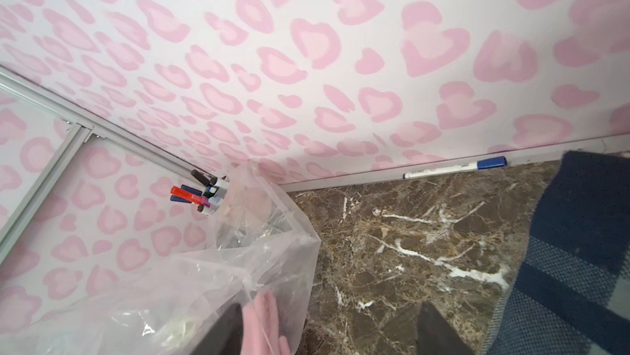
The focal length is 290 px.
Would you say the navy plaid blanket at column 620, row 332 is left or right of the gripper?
For the navy plaid blanket at column 620, row 332, it's right.
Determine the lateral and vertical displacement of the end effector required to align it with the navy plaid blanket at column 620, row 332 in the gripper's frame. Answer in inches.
Move the gripper 7.1 inches to the right and 3.3 inches down.
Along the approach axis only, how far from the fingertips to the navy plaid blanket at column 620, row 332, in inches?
Roughly 2.1 inches ahead of the tips.
